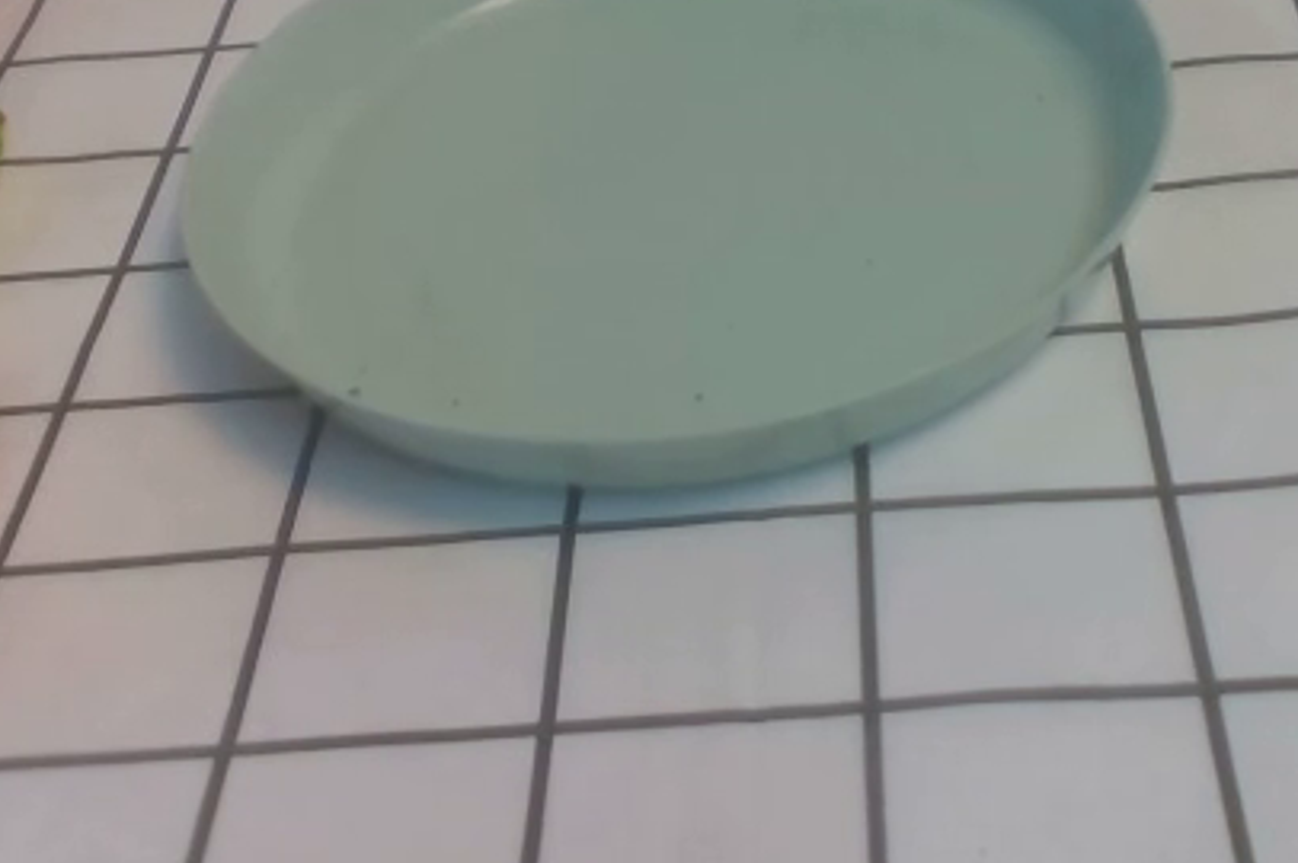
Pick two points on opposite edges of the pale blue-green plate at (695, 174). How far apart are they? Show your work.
Physical size ≈ 18.3 cm
Opposite edges: (192, 266), (1167, 89)
Apparent size = sqrt((1167 - 192)^2 + (266 - 89)^2) = 991 px
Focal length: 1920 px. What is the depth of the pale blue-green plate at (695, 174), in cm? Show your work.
Distance from the camera = focal length * physical size / apparent size = 1920 * 18.3 / 991 = 35.5 cm
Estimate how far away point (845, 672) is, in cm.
28.6
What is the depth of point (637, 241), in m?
0.365
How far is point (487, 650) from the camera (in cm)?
29.6
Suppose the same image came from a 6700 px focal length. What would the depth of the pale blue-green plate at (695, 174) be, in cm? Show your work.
Distance from the camera = focal length * physical size / apparent size = 6700 * 18.3 / 991 = 123.7 cm
